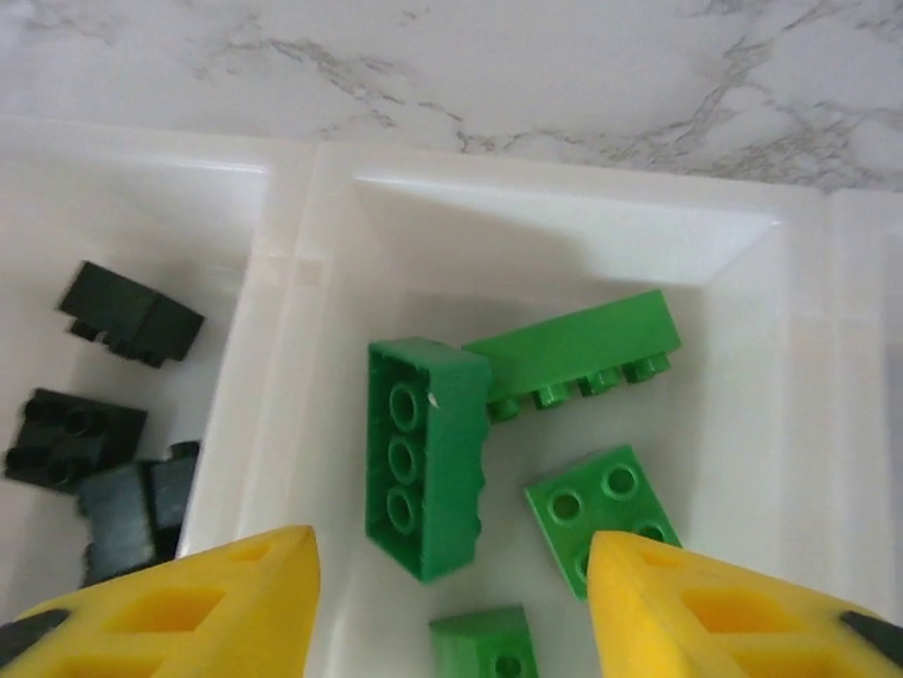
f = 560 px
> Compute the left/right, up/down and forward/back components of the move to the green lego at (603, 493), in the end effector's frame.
right 4.0 cm / down 2.7 cm / forward 4.9 cm
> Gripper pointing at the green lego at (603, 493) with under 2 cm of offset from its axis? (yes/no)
no
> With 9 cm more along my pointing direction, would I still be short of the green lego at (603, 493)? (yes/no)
no
